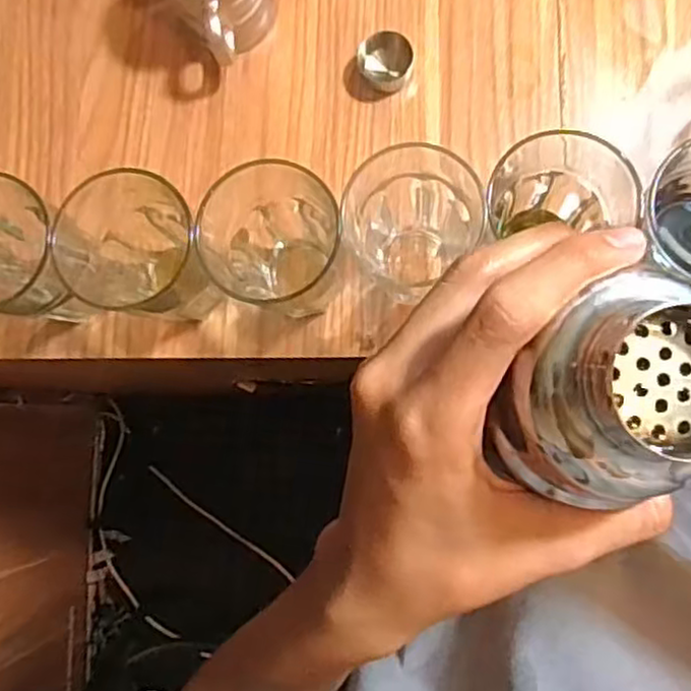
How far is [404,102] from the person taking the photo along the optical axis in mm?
556

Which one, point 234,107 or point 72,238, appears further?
point 234,107

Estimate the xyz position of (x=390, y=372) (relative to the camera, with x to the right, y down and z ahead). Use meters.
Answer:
(0.015, 0.009, 0.227)

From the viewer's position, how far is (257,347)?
1.812 ft

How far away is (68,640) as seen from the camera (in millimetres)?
1464

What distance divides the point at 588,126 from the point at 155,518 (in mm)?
1366

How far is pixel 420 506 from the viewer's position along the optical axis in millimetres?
225

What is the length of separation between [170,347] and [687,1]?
48.2 cm

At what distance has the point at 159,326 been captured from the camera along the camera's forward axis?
56.1 cm

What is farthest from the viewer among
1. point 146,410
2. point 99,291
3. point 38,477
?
point 146,410

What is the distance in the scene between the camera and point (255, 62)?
57.4cm

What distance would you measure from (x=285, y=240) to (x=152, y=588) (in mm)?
1278

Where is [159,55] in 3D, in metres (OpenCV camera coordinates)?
(-0.153, -0.239, 0.586)

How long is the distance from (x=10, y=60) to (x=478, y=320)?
0.566 m

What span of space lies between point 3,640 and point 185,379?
24.02 inches

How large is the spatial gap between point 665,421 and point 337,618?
14.0 centimetres

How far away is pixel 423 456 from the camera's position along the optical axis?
214 mm

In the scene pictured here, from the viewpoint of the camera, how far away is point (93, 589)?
1530 millimetres

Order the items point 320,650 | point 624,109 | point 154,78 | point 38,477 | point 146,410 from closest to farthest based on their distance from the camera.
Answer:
point 320,650 → point 624,109 → point 154,78 → point 38,477 → point 146,410

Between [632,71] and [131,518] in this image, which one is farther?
[131,518]

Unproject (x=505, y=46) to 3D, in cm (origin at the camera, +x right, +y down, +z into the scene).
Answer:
(12.6, -23.5, 55.0)

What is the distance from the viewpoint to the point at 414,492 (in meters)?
0.223
